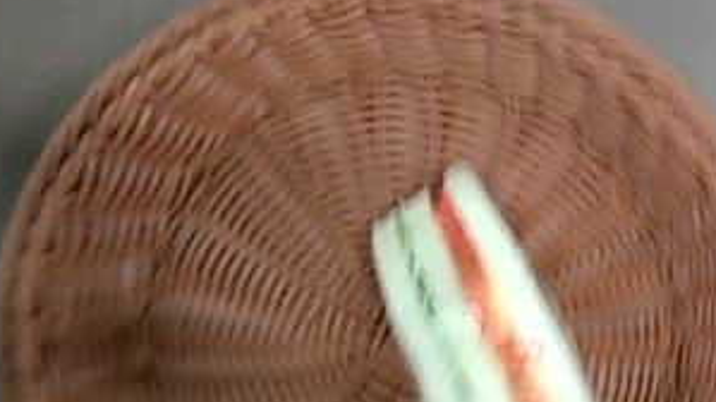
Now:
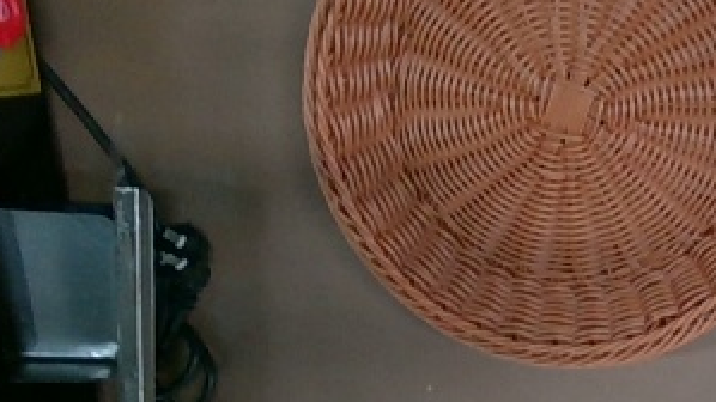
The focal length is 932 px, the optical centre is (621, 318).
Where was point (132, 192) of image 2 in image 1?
out of view
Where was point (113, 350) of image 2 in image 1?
out of view
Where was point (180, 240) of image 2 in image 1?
out of view
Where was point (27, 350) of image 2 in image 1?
out of view
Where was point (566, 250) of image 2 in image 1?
out of view
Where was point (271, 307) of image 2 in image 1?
out of view
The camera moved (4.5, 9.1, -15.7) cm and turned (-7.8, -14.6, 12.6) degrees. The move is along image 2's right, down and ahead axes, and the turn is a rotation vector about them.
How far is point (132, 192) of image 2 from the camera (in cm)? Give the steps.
Same point in image 1: out of view, so can't triangulate
Estimated depth ≈ 53.1 cm
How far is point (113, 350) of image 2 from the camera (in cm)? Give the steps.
Same point in image 1: out of view, so can't triangulate
Estimated depth ≈ 58.7 cm
